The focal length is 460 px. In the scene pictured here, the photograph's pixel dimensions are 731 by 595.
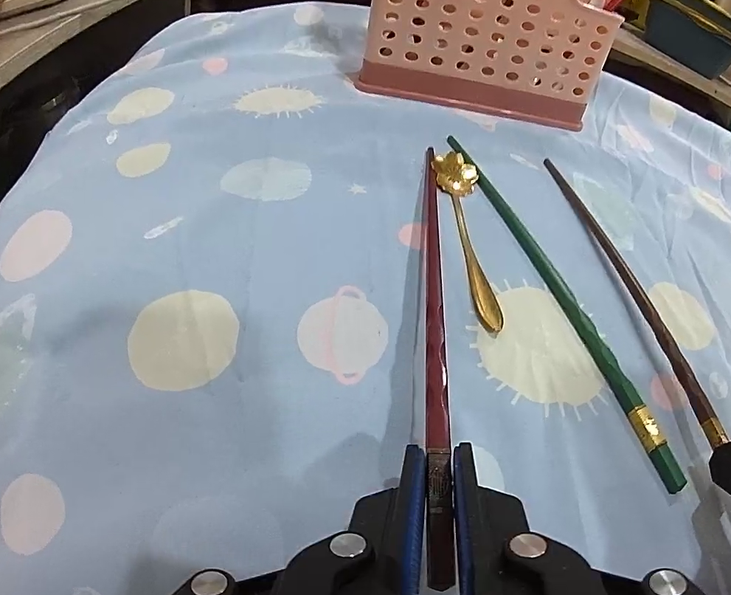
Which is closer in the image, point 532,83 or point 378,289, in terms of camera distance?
point 378,289

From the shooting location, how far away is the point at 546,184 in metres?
0.260

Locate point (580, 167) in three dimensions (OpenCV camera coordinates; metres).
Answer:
(0.145, -0.094, 0.280)

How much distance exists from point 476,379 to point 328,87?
0.833ft

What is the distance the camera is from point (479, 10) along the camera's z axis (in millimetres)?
266

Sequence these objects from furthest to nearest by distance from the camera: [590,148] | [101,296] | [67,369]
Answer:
[590,148]
[101,296]
[67,369]

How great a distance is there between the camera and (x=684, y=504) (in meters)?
0.132

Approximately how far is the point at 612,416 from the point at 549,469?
40mm

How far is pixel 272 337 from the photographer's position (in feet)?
0.557

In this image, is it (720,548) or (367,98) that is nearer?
(720,548)

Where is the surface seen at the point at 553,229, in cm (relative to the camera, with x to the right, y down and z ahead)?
(10.1, -3.9, 23.2)

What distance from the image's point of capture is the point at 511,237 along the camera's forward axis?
222 millimetres

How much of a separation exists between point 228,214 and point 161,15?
0.550 metres

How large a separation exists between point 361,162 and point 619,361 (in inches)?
6.75

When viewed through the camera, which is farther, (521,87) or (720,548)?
(521,87)

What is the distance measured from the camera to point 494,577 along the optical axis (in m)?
0.062

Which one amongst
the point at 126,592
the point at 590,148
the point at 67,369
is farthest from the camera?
the point at 590,148

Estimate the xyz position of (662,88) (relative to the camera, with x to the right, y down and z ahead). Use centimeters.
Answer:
(54.9, -42.4, 67.2)

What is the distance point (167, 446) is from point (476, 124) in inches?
10.77

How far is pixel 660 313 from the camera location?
0.199m

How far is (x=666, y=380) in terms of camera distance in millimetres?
171

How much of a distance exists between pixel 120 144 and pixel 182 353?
17.3 centimetres

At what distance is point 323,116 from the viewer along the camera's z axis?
282 mm
